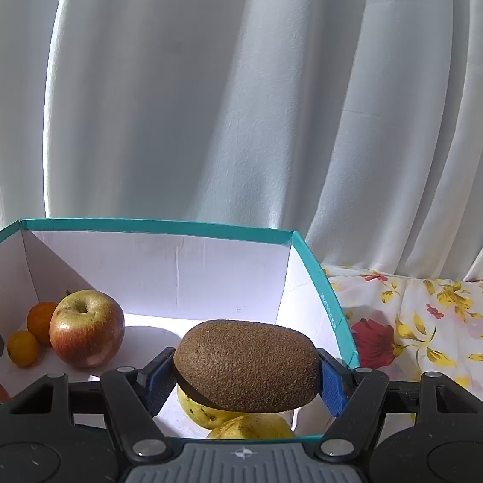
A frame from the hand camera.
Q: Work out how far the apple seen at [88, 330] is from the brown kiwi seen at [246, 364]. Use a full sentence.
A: In the real scene, the apple and the brown kiwi are separated by 0.164m, point to point.
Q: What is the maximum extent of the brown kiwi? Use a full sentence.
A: The estimate for the length of the brown kiwi is 0.056m.
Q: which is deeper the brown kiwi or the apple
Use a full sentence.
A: When the brown kiwi and the apple are compared by camera distance, the farther is the apple.
